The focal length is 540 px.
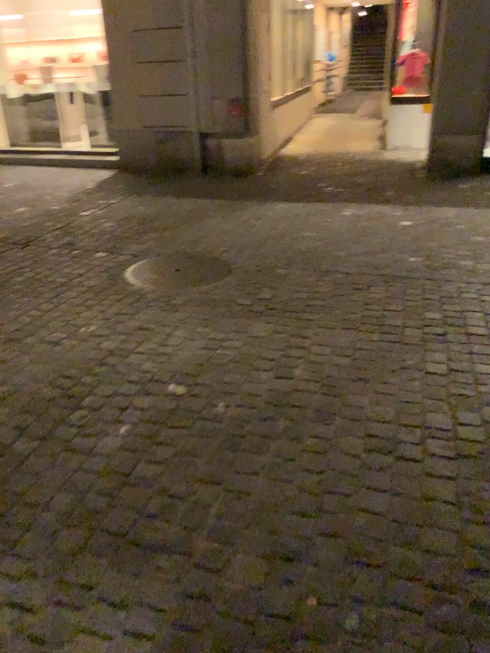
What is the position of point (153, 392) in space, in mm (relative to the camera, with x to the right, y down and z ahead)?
(-382, 309, 2275)

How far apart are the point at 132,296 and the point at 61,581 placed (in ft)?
6.71

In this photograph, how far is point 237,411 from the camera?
2146mm

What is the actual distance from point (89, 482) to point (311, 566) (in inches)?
30.8

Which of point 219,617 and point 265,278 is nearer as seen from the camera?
point 219,617

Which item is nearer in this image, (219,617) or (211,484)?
(219,617)

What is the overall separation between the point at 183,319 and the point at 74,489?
134cm

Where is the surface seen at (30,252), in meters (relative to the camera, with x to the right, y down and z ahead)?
(-1.64, -0.52, 4.17)

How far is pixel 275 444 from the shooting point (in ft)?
6.44

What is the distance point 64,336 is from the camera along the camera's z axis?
9.17 feet

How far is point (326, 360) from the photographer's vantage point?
98.7 inches

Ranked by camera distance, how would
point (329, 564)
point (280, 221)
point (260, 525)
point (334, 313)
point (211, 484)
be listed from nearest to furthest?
1. point (329, 564)
2. point (260, 525)
3. point (211, 484)
4. point (334, 313)
5. point (280, 221)

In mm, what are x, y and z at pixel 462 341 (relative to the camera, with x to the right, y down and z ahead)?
(1062, 109, 2637)

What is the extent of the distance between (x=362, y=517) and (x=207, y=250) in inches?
111

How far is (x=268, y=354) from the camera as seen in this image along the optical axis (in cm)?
256

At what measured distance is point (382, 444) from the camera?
6.39 feet

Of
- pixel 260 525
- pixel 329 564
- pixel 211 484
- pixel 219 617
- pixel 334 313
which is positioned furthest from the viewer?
pixel 334 313

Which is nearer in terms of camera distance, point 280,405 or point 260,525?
point 260,525

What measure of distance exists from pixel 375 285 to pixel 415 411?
1377 mm

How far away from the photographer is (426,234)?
4.32 m

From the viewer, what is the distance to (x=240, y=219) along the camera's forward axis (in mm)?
4922

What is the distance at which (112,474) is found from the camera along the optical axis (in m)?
1.84

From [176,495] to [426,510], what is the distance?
0.78 meters
